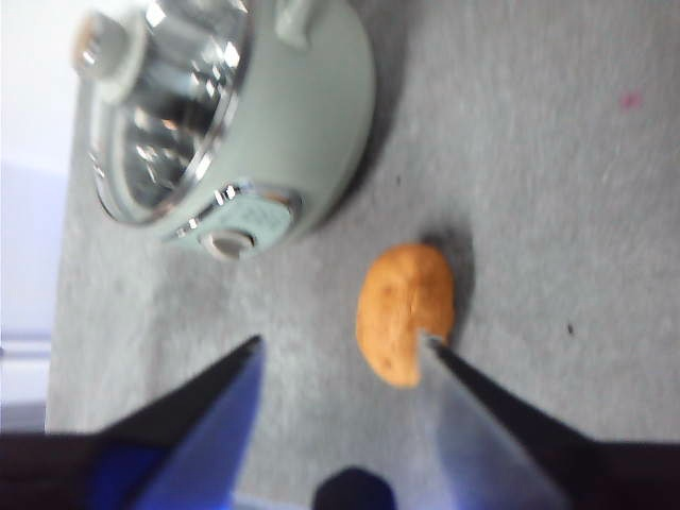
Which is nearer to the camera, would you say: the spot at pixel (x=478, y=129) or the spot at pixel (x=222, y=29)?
The spot at pixel (x=478, y=129)
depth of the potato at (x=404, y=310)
296 mm
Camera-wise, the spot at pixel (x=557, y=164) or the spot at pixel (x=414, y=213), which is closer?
The spot at pixel (x=557, y=164)
